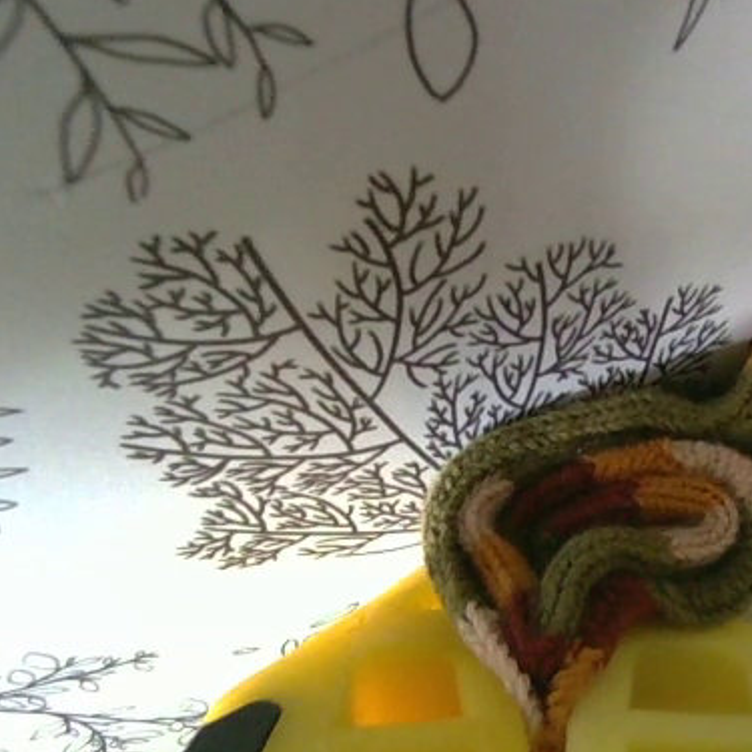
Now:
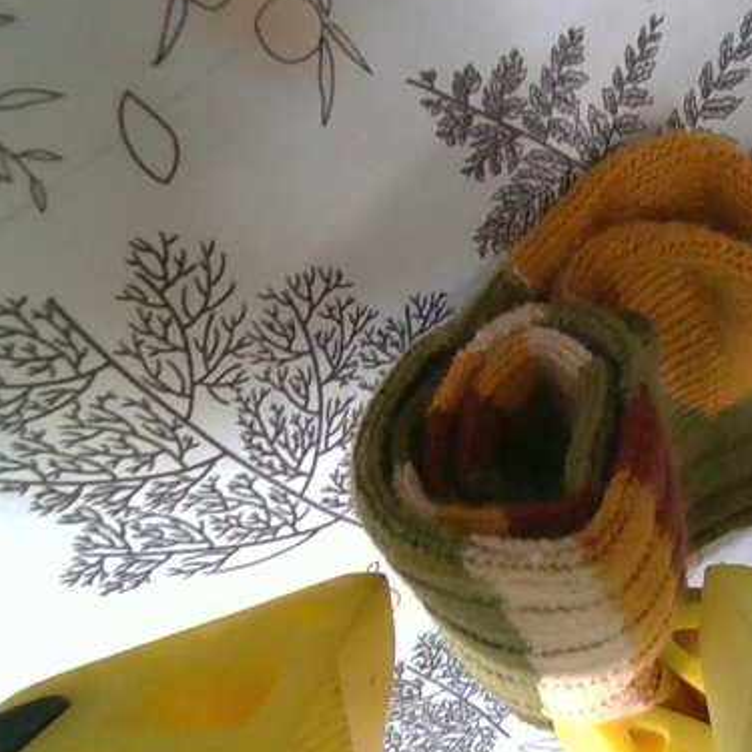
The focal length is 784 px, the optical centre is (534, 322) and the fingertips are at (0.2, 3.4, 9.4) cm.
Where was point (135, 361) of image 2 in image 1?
[330, 328]
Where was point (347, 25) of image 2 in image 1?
out of view
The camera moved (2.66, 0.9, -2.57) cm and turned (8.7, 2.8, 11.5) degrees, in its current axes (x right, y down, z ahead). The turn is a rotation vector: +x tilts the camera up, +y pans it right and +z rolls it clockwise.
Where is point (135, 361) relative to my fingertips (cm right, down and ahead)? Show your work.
Same point in image 1: (330, 328)
Lens distortion: small
Corrected for the turn = (330, 328) rotated by (-8.7, -2.8, -11.5) degrees = (303, 494)
Parallax in x = 303 - 135 = 168 px
Pixels from centre = 303 - 534 = -231 px
Depth = (focal length × move right - pixels from centre × move ahead) / parallax = (784 × 2.66 - (-231) × (-2.57)) / 168 = (2085.44 - 593.67) / 168 = 1491.77 / 168 = 8.9 cm
Right of the camera = (x - centre x) × depth / focal length = (135 - 534) × 8.9 / 784 = -4.5 cm
Down from the camera = (y - centre y) × depth / focal length = (361 - 322) × 8.9 / 784 = 0.4 cm
Offset = (right, down, depth) - fingertips = (-4.5, 0.4, 8.9) - (0.2, 3.4, 9.4) = (-4.7, -3.0, -0.5) cm
If I closed now, would that point be between the fingertips? no
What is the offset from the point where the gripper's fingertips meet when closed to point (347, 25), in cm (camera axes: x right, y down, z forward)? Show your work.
Same point in image 1: out of view, so can't triangulate
Depth ≈ 8.0 cm
Right of the camera = (x - centre x) × depth / focal length = (347 - 534) × 8.0 / 784 = -1.9 cm
Down from the camera = (y - centre y) × depth / focal length = (25 - 322) × 8.0 / 784 = -3.0 cm
Offset = (right, down, depth) - fingertips = (-1.9, -3.0, 8.0) - (0.2, 3.4, 9.4) = (-2.1, -6.4, -1.4) cm
If I closed now, would that point be between the fingertips? no
